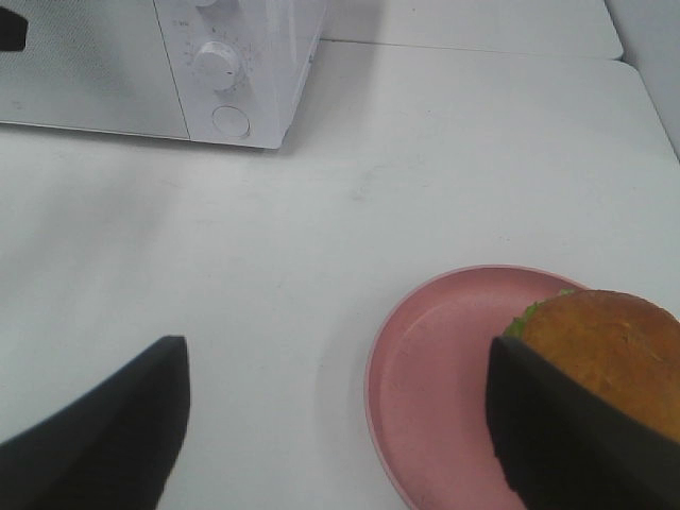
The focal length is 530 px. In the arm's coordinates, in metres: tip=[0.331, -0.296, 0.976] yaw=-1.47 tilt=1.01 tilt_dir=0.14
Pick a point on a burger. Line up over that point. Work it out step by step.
Burger: at (606, 340)
Where the gripper would land: below the image
Error right in the image ≈ 0.139 m
Error up in the image ≈ 0.080 m
Image right, in the arm's axes = (cos(yaw), sin(yaw)) = (cos(-1.47), sin(-1.47)) = (0.101, -0.995)
Image up, in the arm's axes = (-sin(yaw), cos(yaw)) = (0.995, 0.101)
Move = error right · image right + error up · image up = 0.139 · (0.101, -0.995) + 0.080 · (0.995, 0.101) = (0.094, -0.130) m
Goal = tip + move = (0.331, -0.296) + (0.094, -0.130) = (0.425, -0.426) m
Distance to move = √(0.094² + (-0.130)²) = 0.160 m
Lined up before moving (within 0.02 m)? 0.160 ≥ 0.02, so no
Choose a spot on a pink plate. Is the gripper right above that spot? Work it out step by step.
Pink plate: at (436, 372)
Where the gripper would land: below the image
Error right in the image ≈ 0.059 m
Error up in the image ≈ 0.099 m
Image right, in the arm's axes = (cos(yaw), sin(yaw)) = (cos(-1.47), sin(-1.47)) = (0.101, -0.995)
Image up, in the arm's axes = (-sin(yaw), cos(yaw)) = (0.995, 0.101)
Move = error right · image right + error up · image up = 0.059 · (0.101, -0.995) + 0.099 · (0.995, 0.101) = (0.104, -0.049) m
Goal = tip + move = (0.331, -0.296) + (0.104, -0.049) = (0.435, -0.345) m
Distance to move = √(0.104² + (-0.049)²) = 0.115 m
Lined up (within 0.02 m)? 0.115 ≥ 0.02, so no
